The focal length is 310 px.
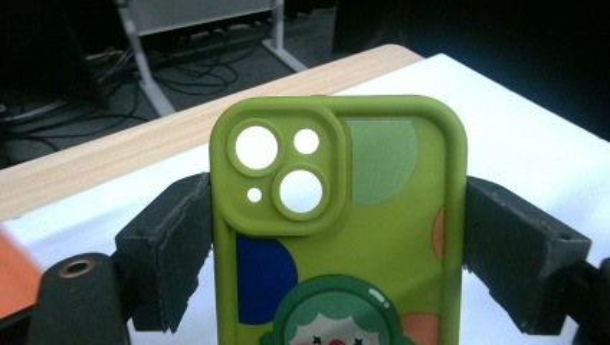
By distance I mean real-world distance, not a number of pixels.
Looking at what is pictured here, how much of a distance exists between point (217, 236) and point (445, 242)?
0.061 meters

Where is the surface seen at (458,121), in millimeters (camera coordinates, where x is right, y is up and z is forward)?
(41, 14, 83)

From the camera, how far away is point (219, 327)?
8.6 cm

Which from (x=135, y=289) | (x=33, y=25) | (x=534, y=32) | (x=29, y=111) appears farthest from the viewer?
(x=29, y=111)

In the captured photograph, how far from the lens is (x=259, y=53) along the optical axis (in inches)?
70.85

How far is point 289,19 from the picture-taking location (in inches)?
84.44

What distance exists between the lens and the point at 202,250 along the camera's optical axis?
8.1 cm

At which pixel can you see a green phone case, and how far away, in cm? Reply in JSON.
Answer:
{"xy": [338, 230], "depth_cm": 8.4}

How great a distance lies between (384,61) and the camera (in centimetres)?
53.9

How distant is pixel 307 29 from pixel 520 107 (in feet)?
6.124

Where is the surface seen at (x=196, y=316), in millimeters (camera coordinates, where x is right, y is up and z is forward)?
(-79, -105, 226)

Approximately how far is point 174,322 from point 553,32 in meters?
1.101

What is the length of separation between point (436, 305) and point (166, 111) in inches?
58.21

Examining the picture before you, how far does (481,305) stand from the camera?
9.64 inches

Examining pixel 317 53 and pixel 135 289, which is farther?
pixel 317 53

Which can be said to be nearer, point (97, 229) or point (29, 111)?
point (97, 229)

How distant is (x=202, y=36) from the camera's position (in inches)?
74.31

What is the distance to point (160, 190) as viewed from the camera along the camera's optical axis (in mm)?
300
